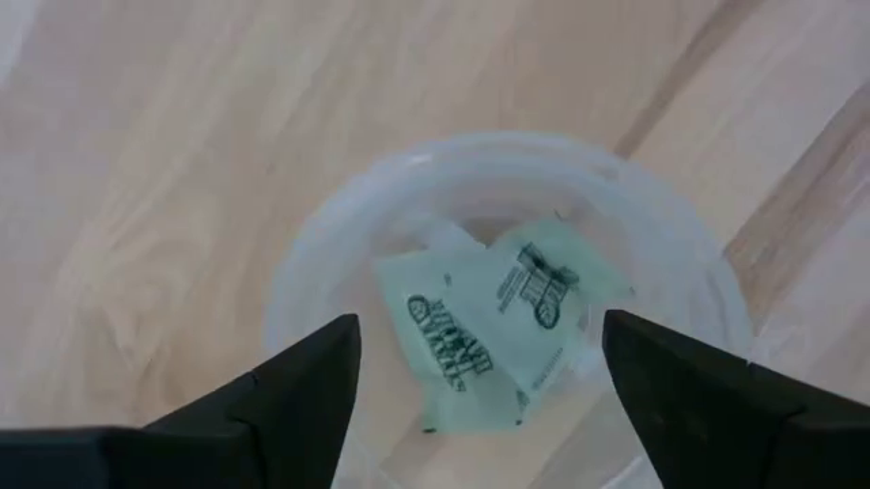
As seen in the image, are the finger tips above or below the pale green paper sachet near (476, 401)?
Above
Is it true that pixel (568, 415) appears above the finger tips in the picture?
No
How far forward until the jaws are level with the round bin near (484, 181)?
About 5.0 cm
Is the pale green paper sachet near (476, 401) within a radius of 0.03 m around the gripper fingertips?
No
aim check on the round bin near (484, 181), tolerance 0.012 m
No
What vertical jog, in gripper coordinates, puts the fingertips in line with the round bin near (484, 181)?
Up by 2.6 cm
